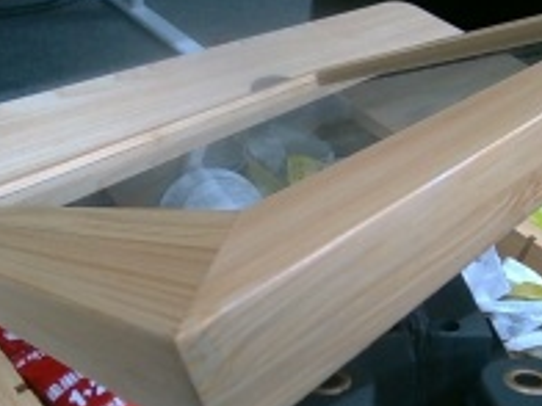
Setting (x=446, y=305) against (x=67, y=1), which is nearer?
(x=446, y=305)

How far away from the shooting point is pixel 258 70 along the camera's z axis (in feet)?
1.681

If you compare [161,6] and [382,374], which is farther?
[161,6]

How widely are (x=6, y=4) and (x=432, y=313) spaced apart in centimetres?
219.9

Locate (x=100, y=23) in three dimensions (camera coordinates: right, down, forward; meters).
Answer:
(-0.526, -0.559, 1.994)

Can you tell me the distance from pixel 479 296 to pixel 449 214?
0.179m

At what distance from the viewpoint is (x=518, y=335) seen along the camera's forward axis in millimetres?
231

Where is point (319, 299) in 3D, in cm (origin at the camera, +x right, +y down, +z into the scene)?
(0.5, 1.1, 6.5)

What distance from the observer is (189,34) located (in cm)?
202.2

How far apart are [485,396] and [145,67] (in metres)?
0.464

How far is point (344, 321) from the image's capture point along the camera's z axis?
6.8 centimetres

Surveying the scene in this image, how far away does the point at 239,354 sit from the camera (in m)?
0.059

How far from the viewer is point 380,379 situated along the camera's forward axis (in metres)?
0.076

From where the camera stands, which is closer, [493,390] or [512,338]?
[493,390]

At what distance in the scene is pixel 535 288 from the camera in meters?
0.250

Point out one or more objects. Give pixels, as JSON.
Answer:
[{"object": "glass-paned wooden lid", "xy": [369, 238]}]

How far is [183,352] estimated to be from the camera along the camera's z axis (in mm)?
56
